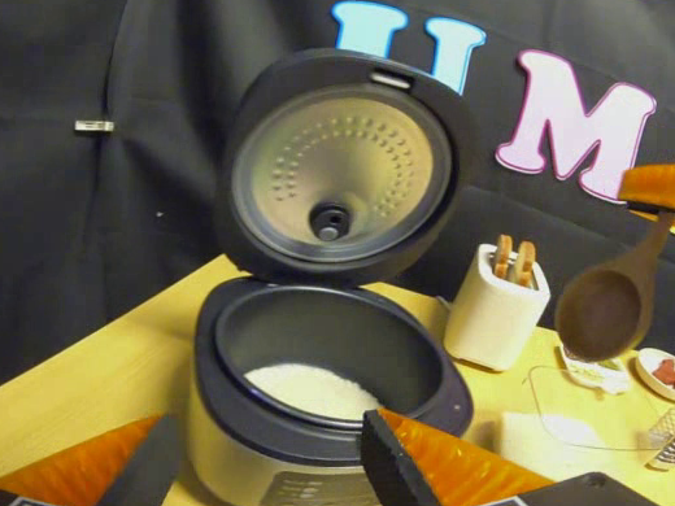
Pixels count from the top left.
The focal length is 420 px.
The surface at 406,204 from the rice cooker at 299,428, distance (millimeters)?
The distance is about 263 mm.

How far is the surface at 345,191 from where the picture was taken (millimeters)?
Maybe 393 mm.

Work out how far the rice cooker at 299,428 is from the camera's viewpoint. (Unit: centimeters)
24.9 cm, roughly.

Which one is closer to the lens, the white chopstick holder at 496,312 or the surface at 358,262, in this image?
Should be the surface at 358,262.

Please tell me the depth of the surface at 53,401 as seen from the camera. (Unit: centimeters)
Roughly 33.5 cm.

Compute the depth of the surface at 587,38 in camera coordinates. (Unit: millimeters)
I'd say 680 mm.

